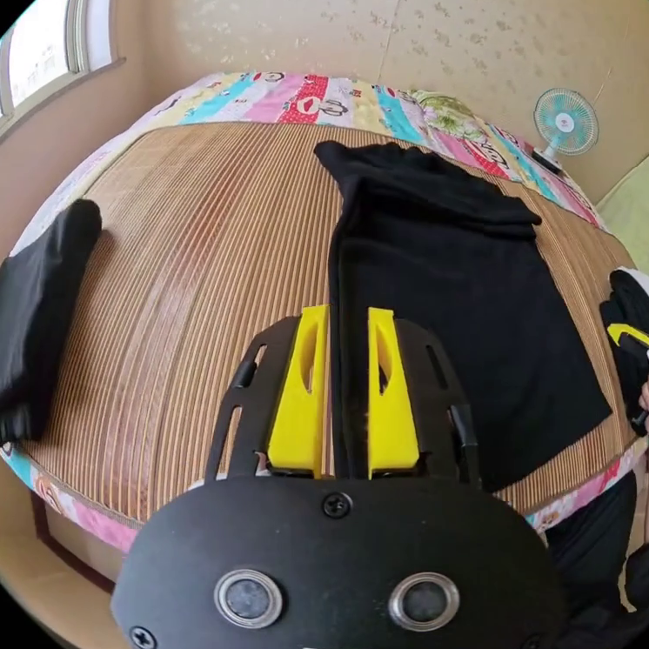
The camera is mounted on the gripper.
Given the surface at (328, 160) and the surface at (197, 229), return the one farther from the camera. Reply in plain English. The surface at (328, 160) is deeper.
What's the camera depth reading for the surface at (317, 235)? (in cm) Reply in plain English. The depth is 36.2 cm.
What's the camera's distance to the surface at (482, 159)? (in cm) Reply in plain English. 65.8 cm, roughly.
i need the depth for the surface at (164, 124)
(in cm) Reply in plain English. Maybe 52.8 cm.
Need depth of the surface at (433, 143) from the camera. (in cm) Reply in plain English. 62.8 cm or so.
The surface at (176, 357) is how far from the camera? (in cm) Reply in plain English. I'd estimate 25.9 cm.
